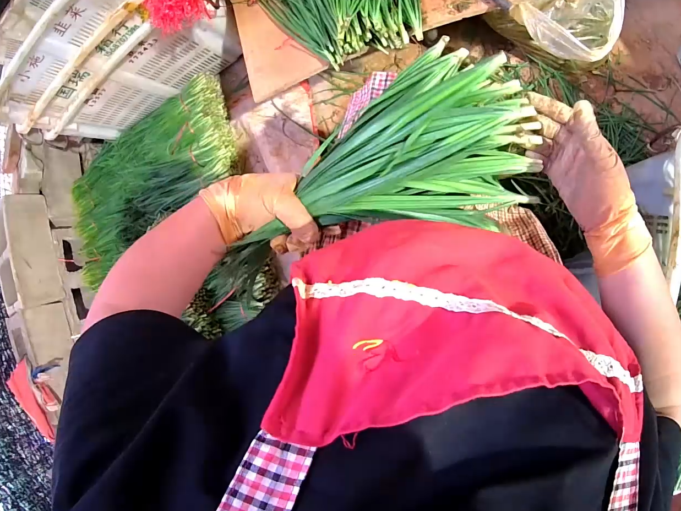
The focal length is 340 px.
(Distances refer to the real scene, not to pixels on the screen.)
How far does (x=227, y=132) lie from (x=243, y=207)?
0.621 metres

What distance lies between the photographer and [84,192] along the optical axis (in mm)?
981

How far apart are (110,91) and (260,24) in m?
0.472

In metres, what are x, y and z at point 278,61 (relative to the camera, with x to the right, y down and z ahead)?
(-0.112, -0.353, 0.539)

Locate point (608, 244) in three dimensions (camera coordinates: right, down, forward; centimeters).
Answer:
(23.1, -0.5, 22.3)

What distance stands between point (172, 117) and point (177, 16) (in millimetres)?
421

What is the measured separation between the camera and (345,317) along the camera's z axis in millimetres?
174

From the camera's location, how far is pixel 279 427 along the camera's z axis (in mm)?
132

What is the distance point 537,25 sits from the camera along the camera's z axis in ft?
1.318

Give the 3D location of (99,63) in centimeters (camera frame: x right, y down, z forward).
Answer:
(-56.1, -44.1, 54.5)

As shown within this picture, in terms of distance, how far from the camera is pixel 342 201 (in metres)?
0.306

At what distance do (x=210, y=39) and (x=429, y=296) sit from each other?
2.798 feet

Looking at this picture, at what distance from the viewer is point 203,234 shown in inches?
11.91

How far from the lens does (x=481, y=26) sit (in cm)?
62.4

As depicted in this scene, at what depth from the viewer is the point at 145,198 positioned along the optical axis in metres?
0.876

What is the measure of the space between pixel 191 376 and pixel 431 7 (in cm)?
60.4

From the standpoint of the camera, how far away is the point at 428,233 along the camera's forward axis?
220 millimetres
